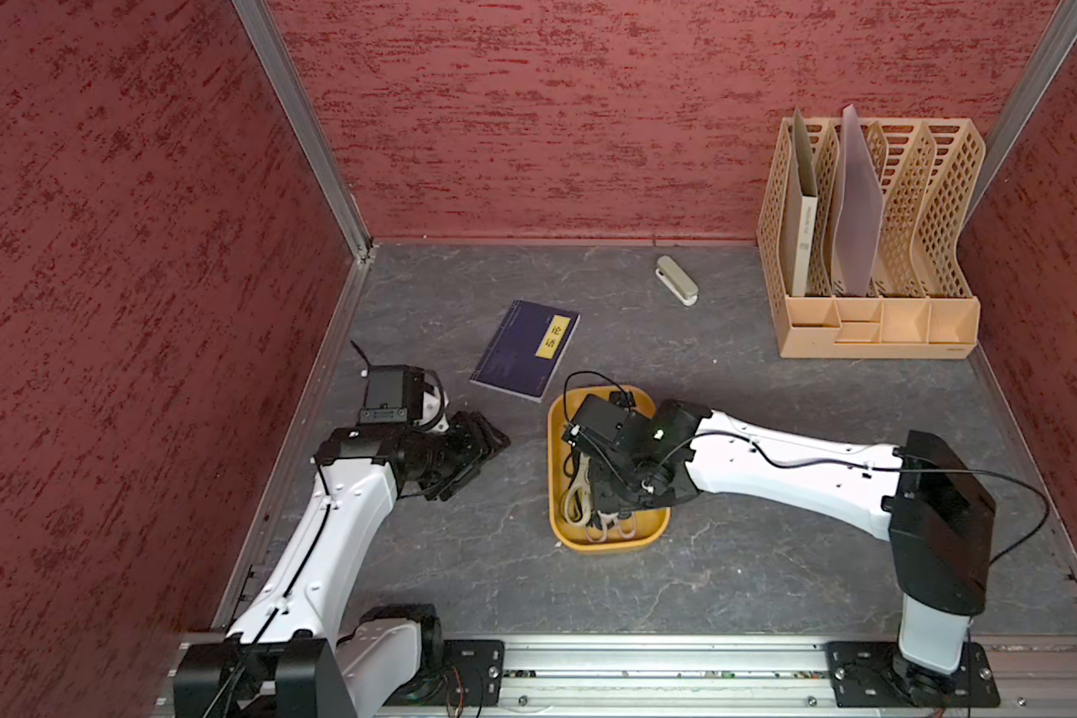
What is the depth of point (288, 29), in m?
0.930
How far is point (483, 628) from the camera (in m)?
0.789
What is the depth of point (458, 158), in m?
1.119
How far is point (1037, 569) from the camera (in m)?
0.849
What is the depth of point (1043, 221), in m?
0.986
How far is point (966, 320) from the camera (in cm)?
105.7
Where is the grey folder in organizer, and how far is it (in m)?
(859, 227), 1.047 m
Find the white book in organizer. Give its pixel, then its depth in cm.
(803, 193), 88.4 cm
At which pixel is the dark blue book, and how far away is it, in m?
(520, 361), 1.043 m
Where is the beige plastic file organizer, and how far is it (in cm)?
(858, 229), 104.8 cm
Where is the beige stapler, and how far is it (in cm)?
(668, 271), 115.0 cm
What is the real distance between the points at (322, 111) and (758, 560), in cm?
100.6
